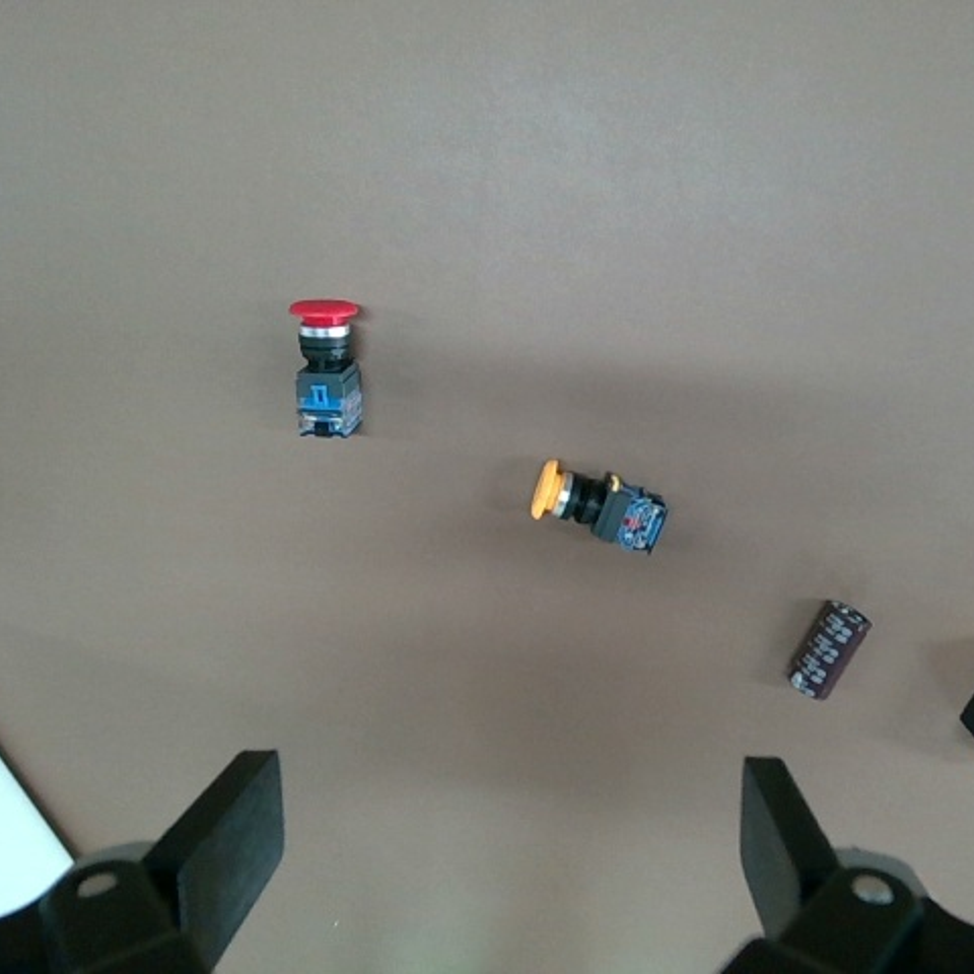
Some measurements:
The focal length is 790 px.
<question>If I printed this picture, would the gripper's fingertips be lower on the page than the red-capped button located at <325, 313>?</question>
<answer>yes</answer>
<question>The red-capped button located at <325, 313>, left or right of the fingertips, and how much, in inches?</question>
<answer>left: 5 inches</answer>
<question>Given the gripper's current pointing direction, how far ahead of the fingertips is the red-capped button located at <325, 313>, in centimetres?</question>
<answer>30 centimetres</answer>
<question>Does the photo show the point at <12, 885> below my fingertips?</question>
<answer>yes</answer>
